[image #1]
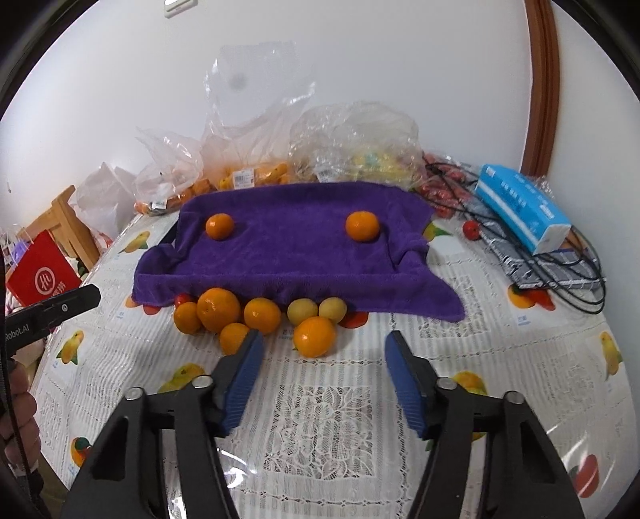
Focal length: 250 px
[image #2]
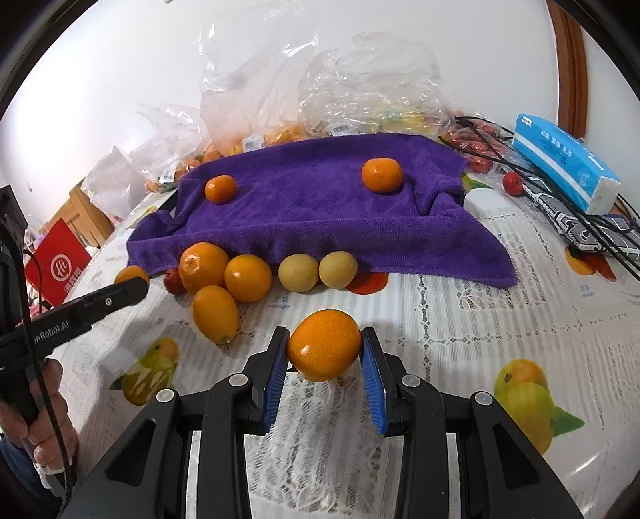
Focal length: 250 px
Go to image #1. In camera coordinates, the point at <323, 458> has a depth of 13.8 cm.
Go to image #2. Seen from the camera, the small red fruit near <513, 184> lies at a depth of 20.0 cm.
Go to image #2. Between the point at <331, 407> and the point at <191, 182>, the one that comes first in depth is the point at <331, 407>.
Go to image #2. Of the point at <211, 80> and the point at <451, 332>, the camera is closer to the point at <451, 332>.
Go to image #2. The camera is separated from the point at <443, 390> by 10.7 cm.
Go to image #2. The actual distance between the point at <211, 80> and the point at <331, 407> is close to 32.9 cm.
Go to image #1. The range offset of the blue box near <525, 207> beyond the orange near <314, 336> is 5.2 cm.
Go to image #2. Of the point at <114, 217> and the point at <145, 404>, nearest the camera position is the point at <145, 404>.
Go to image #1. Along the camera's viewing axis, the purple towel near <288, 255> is 29.2 cm out.
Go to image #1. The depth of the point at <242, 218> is 37.0 cm.
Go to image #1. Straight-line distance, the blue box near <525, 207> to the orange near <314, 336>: 31.6 cm.
